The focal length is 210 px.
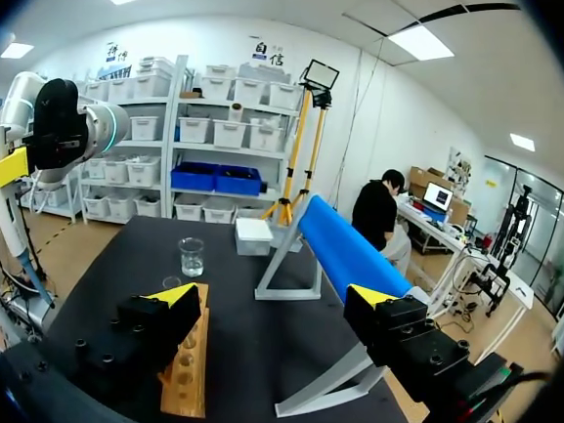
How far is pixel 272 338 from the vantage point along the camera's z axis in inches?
14.01

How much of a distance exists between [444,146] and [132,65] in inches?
199.08

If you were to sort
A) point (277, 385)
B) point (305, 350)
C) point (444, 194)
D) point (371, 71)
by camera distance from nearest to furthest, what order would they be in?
point (277, 385) → point (305, 350) → point (444, 194) → point (371, 71)

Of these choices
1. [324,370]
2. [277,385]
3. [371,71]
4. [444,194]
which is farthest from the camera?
[371,71]

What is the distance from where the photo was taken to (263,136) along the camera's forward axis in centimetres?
174.4

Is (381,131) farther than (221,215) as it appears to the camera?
Yes

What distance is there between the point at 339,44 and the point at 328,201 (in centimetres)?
218.3

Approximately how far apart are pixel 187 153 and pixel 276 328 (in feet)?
7.470

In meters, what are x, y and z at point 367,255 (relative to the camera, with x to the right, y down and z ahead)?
(0.092, 0.047, 0.207)

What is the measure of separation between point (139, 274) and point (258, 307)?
1.043 feet

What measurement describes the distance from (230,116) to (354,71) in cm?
183.0

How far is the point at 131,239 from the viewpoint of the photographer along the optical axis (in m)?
0.542

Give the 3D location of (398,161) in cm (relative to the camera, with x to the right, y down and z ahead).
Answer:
(179.2, -76.8, 274.9)

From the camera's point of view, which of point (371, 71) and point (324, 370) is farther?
point (371, 71)

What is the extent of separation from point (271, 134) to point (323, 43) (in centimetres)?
156.7

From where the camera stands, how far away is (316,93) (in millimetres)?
1839

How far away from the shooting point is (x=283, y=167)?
7.711ft

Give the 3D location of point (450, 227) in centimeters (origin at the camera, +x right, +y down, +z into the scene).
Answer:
(140.4, 12.2, 129.2)

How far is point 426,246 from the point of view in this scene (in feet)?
8.147

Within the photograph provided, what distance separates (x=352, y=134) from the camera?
8.040 feet

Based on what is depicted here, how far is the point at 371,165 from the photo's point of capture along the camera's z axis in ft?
8.795

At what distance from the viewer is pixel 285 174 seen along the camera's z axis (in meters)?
2.384

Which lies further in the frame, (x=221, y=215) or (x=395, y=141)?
(x=395, y=141)
